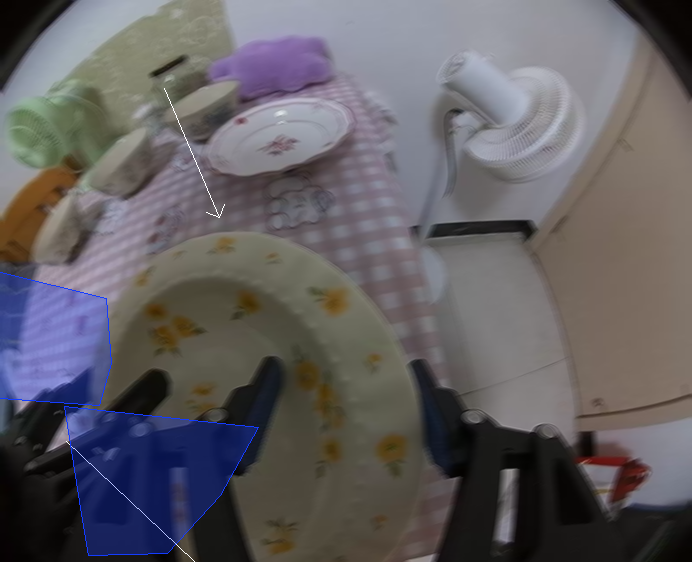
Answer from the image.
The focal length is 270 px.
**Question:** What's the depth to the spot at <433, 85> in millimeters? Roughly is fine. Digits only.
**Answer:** 445

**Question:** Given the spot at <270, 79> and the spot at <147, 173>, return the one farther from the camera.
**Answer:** spot at <270, 79>

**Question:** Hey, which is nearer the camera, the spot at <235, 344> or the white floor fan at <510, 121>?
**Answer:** spot at <235, 344>

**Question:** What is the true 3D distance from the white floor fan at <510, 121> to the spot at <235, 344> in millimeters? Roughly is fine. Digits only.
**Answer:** 531

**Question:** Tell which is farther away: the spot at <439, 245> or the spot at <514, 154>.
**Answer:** spot at <439, 245>

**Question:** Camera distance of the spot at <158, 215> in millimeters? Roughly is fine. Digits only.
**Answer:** 260

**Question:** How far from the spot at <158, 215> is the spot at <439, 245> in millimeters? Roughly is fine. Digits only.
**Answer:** 1015

